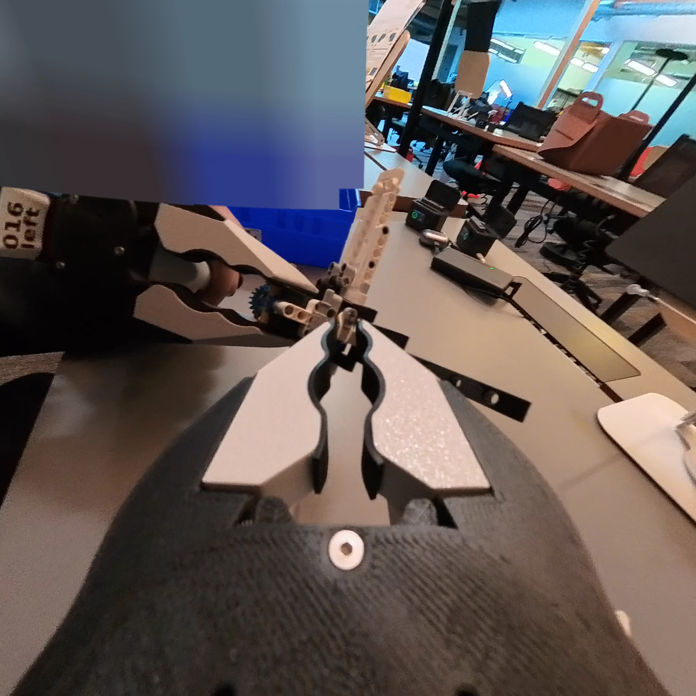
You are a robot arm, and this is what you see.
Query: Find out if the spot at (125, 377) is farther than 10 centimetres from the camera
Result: yep
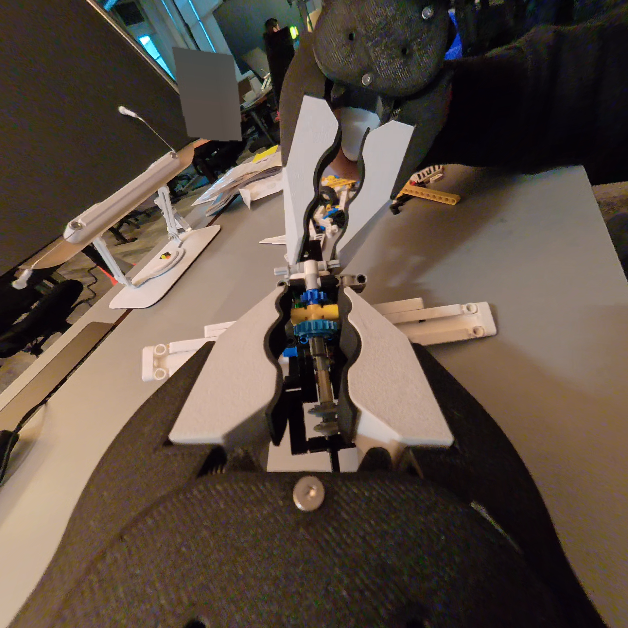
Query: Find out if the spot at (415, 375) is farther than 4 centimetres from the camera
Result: yep
